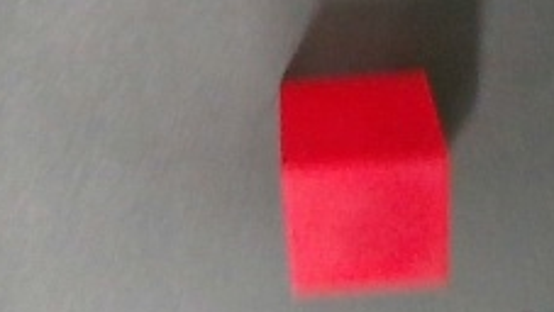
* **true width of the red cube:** 1.3 inches
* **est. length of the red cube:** 1.9 inches
